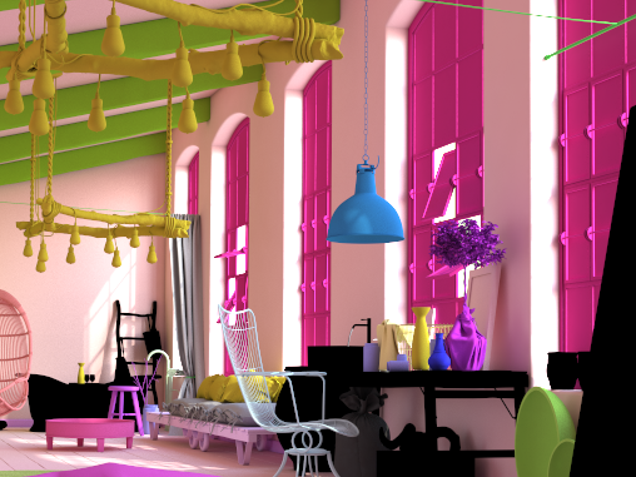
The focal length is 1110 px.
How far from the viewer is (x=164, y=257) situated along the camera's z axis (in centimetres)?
1545

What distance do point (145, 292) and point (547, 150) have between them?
363 inches

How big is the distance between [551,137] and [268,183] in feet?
15.9

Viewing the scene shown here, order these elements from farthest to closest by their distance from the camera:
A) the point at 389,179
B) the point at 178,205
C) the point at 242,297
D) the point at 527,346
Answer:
the point at 178,205 → the point at 242,297 → the point at 389,179 → the point at 527,346

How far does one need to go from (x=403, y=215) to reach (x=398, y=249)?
272 millimetres

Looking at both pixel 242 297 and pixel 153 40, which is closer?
pixel 153 40

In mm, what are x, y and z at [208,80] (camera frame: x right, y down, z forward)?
(-1132, -1617, 11504)

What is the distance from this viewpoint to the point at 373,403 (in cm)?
797

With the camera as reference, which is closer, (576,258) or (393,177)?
(576,258)

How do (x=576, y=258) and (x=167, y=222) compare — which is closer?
(x=576, y=258)

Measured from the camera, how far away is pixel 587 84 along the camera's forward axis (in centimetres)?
678

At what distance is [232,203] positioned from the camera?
43.8ft

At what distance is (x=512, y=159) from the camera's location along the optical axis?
7.11m

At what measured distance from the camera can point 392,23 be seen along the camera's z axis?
8.97 m

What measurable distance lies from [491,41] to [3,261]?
9081 mm

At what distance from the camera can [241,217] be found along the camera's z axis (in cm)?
1300

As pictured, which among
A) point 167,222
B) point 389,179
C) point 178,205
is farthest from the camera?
point 178,205

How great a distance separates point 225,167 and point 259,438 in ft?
12.9

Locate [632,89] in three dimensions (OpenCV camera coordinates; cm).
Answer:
(173, -81, 641)

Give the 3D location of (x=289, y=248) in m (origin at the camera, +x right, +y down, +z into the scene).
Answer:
(-0.28, 0.10, 10.97)

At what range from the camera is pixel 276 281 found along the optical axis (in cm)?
1109

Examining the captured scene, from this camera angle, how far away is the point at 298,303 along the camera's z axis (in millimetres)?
10940

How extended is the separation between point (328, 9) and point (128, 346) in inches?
270
